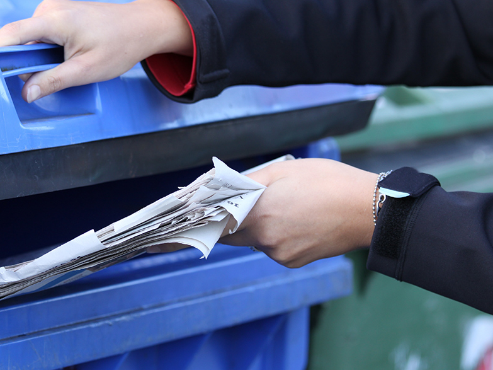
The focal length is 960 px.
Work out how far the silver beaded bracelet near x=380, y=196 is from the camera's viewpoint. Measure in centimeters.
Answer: About 80.8 centimeters
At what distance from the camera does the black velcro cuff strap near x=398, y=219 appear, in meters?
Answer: About 0.791 meters
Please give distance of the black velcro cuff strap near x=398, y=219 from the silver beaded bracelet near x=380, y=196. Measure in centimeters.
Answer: About 2.7 centimeters
